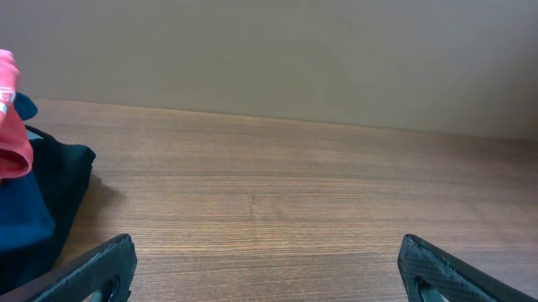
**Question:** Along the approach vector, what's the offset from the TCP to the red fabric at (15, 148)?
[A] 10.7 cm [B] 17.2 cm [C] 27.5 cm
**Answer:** A

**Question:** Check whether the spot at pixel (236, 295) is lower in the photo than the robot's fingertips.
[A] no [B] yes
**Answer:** B

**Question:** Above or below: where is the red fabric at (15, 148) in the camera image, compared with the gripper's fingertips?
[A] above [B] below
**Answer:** A

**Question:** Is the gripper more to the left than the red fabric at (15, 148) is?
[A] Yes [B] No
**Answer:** B

